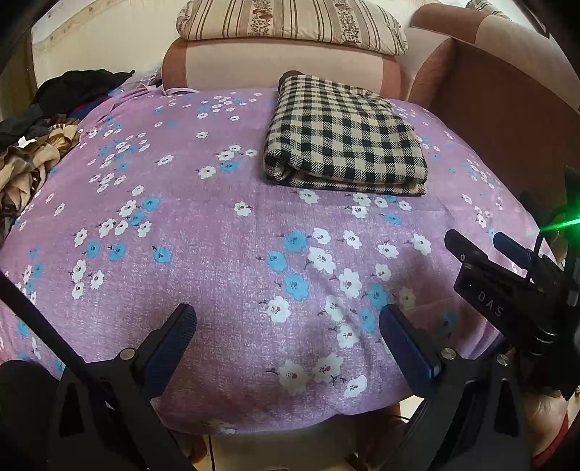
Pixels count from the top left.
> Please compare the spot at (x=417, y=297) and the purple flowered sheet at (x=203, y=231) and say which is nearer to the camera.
In the comparison between the spot at (x=417, y=297) and the purple flowered sheet at (x=203, y=231), the closer to the camera is the spot at (x=417, y=297).
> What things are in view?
Bed, flowered sheet, pillows, piled clothes, black gripper
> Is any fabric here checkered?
Yes, a black and cream one
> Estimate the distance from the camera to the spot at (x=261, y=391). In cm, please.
The camera depth at the spot at (x=261, y=391) is 13.0 cm.
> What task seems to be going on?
Making a bed
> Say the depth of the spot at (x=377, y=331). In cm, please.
The z-distance from the camera to the spot at (x=377, y=331) is 15.8 cm.
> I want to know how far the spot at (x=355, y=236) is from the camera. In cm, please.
The range from the camera to the spot at (x=355, y=236) is 21.3 cm.
